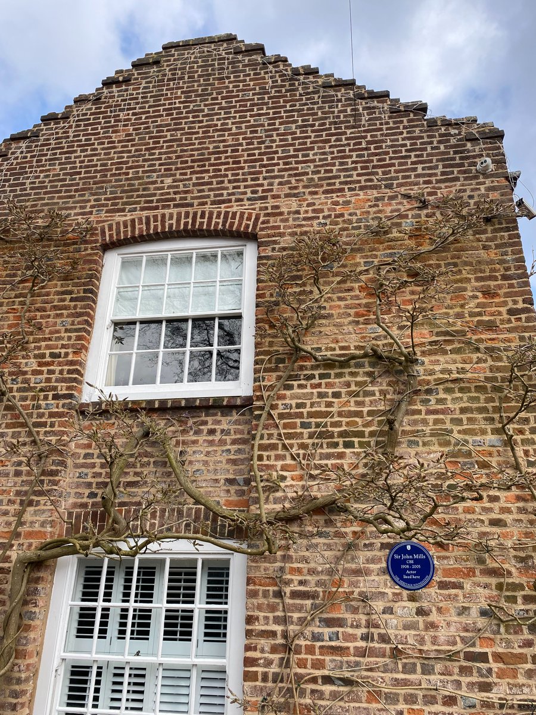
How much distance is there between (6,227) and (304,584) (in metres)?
4.72

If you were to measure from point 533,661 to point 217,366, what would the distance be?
10.8 feet

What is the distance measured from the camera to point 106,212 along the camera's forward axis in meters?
5.80

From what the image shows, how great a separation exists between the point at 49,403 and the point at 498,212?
177 inches

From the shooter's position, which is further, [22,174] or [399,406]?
[22,174]

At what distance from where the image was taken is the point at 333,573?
403cm

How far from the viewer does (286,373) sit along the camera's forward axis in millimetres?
4621

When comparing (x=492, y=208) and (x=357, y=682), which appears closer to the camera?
(x=357, y=682)

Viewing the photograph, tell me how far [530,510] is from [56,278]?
478cm

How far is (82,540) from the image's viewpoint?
419cm

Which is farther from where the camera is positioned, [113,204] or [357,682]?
[113,204]

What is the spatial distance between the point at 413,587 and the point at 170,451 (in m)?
2.12

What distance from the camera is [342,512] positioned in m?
4.15

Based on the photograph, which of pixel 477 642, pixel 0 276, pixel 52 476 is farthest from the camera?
pixel 0 276

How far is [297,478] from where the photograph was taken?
4.37 meters

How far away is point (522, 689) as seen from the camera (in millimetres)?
3588

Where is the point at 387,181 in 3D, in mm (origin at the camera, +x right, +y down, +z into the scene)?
(1189, -1752, 5406)

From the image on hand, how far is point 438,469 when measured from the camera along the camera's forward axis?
4238 mm

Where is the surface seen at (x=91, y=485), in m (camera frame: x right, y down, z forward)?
(-1.53, 1.11, 4.69)

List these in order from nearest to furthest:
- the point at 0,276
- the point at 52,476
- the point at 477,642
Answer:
the point at 477,642 → the point at 52,476 → the point at 0,276

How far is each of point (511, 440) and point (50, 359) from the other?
409cm

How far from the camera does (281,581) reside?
160 inches

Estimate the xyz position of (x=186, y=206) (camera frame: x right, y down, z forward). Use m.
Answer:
(-0.85, -1.57, 5.65)
